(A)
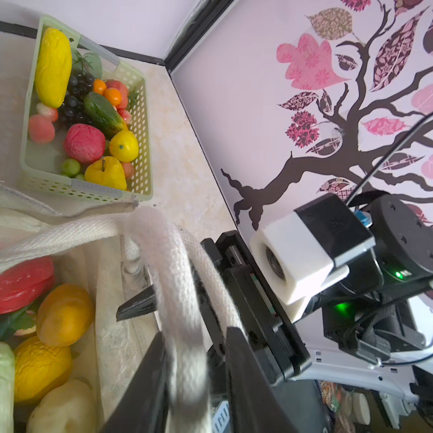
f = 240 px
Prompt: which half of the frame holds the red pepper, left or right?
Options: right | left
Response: left

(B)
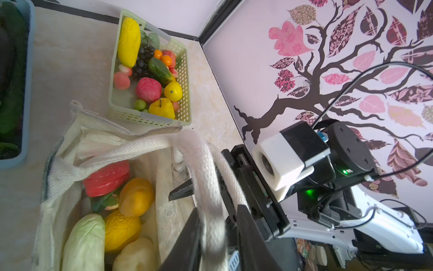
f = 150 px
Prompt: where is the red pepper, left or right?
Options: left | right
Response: left

